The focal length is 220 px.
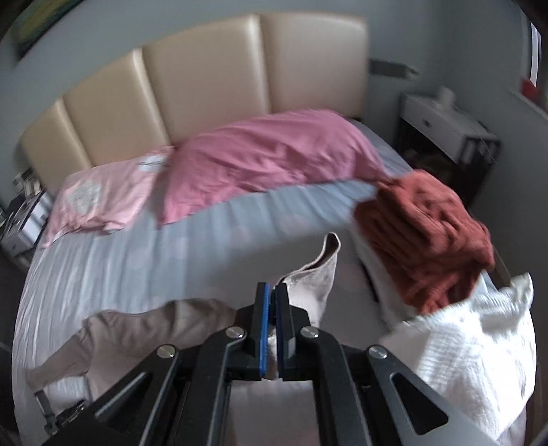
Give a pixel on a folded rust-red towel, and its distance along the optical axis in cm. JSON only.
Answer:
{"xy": [426, 239], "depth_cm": 25.9}

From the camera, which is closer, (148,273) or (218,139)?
(148,273)

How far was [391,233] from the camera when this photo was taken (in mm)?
324

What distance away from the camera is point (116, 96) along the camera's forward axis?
62.9 cm

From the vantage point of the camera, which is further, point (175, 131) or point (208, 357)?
point (175, 131)

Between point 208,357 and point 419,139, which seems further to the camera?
point 419,139

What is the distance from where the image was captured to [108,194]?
0.685m

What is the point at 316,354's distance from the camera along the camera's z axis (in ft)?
0.214

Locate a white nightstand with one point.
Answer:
(451, 131)

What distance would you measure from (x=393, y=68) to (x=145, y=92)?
118.1cm

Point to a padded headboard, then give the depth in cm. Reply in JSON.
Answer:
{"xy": [203, 81], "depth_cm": 70.4}

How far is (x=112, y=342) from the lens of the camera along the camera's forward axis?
0.363m

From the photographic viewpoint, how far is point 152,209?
0.650 m

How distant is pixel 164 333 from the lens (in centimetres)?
38.5

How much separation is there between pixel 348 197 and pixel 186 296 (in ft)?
1.585

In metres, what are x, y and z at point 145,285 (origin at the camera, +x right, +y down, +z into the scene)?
(-0.320, 0.154, 0.468)

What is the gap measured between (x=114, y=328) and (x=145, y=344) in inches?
4.26

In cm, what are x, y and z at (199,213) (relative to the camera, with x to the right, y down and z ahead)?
(-21.4, -2.8, 61.2)

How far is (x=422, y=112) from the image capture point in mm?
833

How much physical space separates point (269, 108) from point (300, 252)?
0.672m
